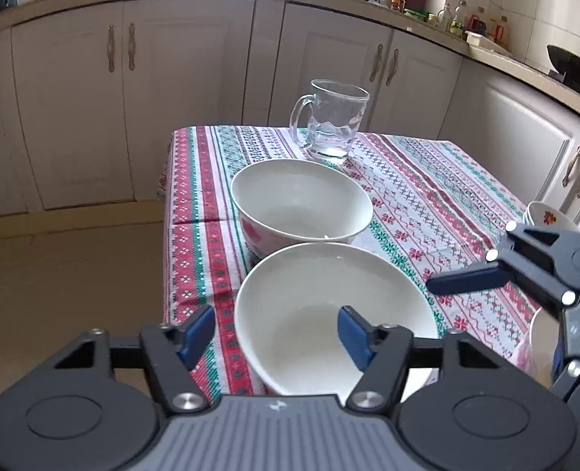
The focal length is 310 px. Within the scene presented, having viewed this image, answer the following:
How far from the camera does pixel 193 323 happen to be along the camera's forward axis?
0.108 metres

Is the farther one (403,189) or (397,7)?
(397,7)

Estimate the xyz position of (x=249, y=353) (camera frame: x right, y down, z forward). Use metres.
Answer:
(-0.018, 0.054, 0.132)

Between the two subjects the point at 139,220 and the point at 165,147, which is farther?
the point at 139,220

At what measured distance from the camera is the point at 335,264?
0.621 ft

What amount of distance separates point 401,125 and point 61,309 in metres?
1.363

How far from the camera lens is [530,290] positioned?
0.409 ft

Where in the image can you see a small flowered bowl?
(548, 216)

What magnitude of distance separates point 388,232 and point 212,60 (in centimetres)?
74.7

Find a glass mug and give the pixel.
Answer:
[331, 119]

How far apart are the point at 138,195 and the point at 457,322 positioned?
102.2 centimetres

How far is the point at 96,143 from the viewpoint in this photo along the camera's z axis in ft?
2.597

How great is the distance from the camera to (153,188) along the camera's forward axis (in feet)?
3.189

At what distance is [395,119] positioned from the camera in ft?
3.501

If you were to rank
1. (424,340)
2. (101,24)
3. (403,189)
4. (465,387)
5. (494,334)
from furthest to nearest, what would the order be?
(101,24) > (403,189) > (494,334) > (424,340) > (465,387)

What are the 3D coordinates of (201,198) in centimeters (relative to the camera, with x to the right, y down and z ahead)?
(-8.9, -3.7, 29.7)

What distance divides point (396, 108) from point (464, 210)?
2.669 ft

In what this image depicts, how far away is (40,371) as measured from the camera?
0.052 m

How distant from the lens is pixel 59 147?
29.32 inches
